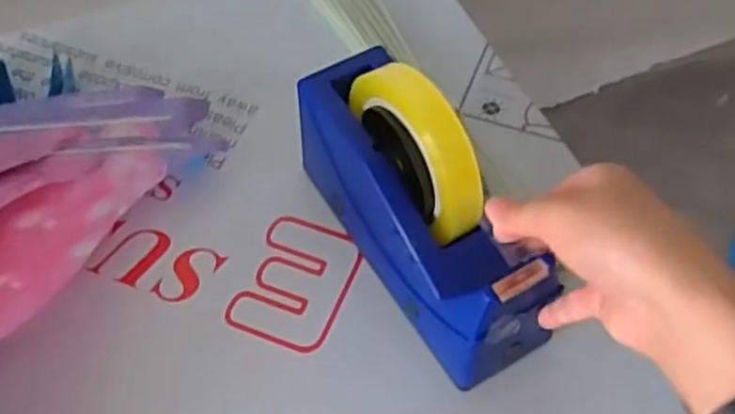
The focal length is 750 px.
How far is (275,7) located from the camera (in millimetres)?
656

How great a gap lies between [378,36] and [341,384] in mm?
299

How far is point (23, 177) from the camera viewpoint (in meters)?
0.51

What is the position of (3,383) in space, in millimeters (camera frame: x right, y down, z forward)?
(-225, 109, 462)

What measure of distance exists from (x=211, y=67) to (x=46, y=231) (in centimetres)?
20.9

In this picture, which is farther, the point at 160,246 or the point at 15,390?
the point at 160,246

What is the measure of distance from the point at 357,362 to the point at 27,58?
0.39 meters

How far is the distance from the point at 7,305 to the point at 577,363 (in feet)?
1.13

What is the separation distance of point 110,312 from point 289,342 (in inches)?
4.76

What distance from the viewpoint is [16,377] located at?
466 mm

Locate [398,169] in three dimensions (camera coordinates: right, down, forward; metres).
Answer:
(0.018, -0.022, 0.436)

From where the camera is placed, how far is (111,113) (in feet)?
1.80

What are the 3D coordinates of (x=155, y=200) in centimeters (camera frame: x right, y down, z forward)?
(-15.3, -0.4, 53.9)

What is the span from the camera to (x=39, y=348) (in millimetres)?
474

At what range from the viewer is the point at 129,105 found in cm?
54.7

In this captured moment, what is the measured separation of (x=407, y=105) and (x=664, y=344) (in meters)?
0.19

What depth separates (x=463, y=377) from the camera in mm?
442

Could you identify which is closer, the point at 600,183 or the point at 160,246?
the point at 600,183

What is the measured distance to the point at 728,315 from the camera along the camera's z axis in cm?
26.7

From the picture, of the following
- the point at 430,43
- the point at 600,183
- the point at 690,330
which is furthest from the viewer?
the point at 430,43

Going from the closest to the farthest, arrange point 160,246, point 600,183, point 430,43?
point 600,183, point 160,246, point 430,43

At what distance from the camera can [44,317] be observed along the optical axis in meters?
0.48
